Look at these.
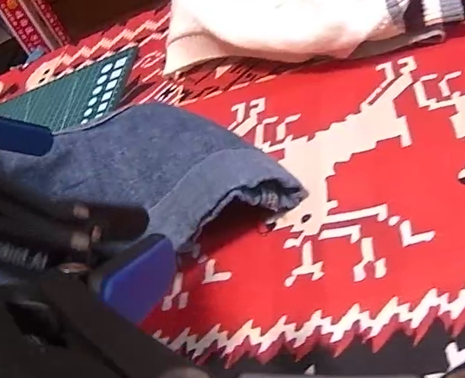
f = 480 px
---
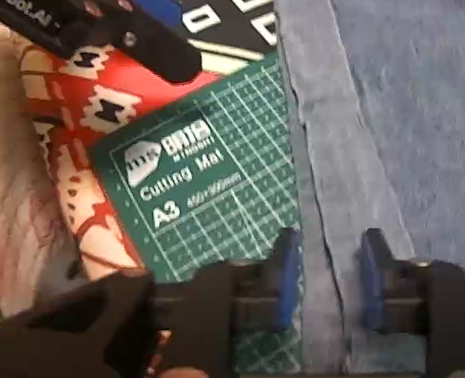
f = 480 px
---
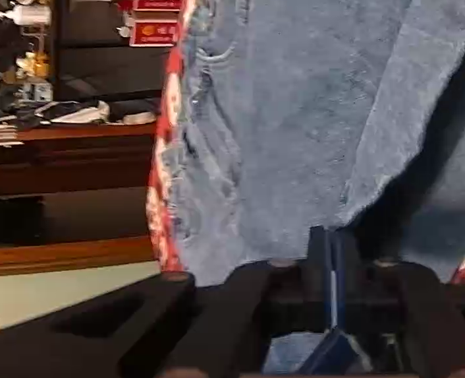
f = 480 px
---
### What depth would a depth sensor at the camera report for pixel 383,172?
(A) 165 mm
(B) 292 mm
A

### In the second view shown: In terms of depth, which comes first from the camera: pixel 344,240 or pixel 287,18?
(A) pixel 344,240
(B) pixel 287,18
A

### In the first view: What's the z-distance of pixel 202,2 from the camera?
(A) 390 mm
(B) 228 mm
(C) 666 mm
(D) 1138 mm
A

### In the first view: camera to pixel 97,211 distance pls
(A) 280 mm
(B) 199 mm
B

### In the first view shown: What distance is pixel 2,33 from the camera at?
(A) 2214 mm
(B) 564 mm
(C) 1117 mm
A

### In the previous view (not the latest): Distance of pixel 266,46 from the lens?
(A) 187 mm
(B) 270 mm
B

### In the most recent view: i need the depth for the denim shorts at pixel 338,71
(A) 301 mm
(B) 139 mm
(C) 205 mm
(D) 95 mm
C

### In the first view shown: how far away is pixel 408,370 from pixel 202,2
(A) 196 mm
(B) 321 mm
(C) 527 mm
B

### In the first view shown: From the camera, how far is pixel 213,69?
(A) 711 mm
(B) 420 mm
B

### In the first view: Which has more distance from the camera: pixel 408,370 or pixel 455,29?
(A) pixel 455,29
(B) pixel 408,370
A

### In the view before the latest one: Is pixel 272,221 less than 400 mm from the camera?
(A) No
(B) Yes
B

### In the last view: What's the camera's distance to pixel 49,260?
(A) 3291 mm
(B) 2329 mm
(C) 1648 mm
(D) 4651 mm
C

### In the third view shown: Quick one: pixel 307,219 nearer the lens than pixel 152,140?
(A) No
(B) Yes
B

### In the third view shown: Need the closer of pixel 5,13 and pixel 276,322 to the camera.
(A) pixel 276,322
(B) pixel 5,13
A

